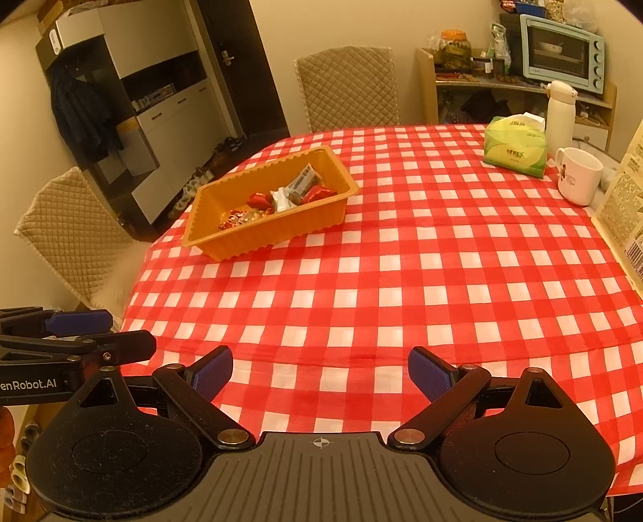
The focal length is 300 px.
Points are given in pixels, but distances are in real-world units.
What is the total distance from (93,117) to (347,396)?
8.077 ft

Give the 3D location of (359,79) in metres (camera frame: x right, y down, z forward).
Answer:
(0.170, -0.867, 1.099)

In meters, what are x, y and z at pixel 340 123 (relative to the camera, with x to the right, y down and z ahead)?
(0.093, -0.712, 1.252)

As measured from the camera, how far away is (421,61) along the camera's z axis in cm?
99.4

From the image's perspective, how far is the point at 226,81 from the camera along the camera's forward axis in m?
2.720

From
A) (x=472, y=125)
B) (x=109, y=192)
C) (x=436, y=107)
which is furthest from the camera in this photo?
(x=109, y=192)

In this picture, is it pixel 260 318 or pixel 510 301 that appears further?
pixel 260 318

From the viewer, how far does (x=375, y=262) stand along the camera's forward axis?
0.401 m

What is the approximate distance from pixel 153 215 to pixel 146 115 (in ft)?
2.803

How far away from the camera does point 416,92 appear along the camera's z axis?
4.065 ft

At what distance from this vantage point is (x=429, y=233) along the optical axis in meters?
0.413

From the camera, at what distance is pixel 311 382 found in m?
0.303

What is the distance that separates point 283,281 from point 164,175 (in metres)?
2.346

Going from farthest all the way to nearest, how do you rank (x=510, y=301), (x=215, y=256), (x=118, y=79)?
1. (x=118, y=79)
2. (x=215, y=256)
3. (x=510, y=301)

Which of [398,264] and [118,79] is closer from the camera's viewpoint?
[398,264]

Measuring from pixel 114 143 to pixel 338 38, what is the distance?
6.118 feet

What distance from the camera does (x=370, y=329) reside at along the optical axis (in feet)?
1.097

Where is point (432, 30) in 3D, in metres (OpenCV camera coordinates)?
(0.517, -1.147, 0.965)

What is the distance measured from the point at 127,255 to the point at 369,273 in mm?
1316

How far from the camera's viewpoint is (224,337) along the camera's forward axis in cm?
37.0

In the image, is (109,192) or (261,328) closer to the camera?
(261,328)

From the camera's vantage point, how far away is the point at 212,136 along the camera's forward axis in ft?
9.098

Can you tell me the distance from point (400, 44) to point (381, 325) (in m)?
1.397
